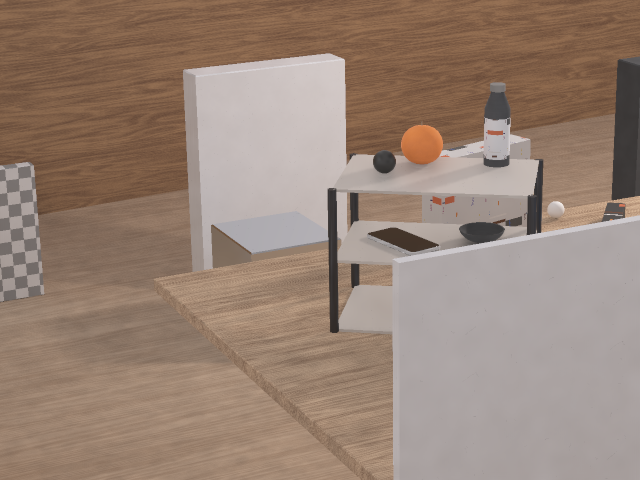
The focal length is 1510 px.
Prompt: The ball at x=384, y=161 or pixel x=624, y=213: which one is nearer the camera? Tell me briefly.
Response: The ball at x=384, y=161 is closer.

Prompt: Could you estimate how far the bowl at x=481, y=231 is from the camera? Tell me briefly.
Response: Close to 299 cm.

Prompt: Is the phone at x=403, y=241 nearer the camera than pixel x=238, y=433 is? Return a boolean.
Response: true

Prompt: How far does the bottle at x=497, y=127 lie from the point of view of this shot? Tell me briefly.
Response: It's 292 cm away.

